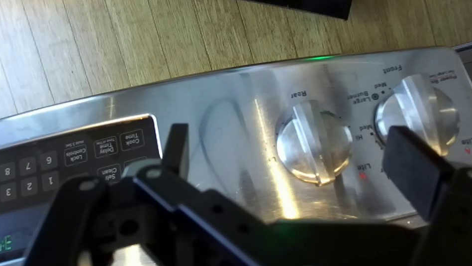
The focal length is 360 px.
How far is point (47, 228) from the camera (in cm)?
9.2
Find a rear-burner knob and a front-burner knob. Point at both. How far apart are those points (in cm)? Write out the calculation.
Rear-burner knob: at (313, 141), depth ≈ 24.2 cm
Front-burner knob: at (416, 112), depth ≈ 24.2 cm
Difference in the image plane ≈ 7.1 cm
Depth difference = 24.2 - 24.2 = 0.0 cm
Straight-line distance = √(difference in the image plane² + depth difference²) = √(7.1² + 0.0²) = 7.1 cm
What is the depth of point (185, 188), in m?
0.107
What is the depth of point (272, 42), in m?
1.203
